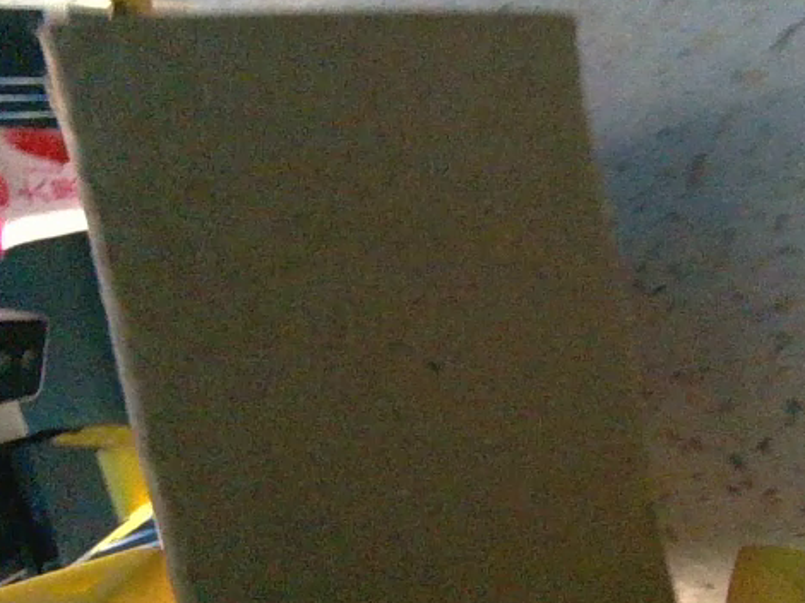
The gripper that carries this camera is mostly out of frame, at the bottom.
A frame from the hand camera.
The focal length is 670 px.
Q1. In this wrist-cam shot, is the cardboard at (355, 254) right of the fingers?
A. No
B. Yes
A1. A. No

